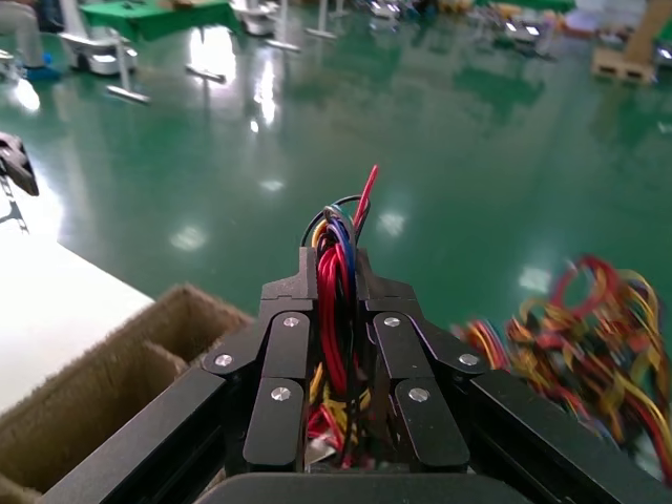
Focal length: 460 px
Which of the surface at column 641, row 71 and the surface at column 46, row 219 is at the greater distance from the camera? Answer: surface at column 641, row 71
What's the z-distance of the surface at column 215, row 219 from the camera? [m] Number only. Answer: 2.53
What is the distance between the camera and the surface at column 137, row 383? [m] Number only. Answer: 0.58
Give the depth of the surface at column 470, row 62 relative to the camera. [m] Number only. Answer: 5.34
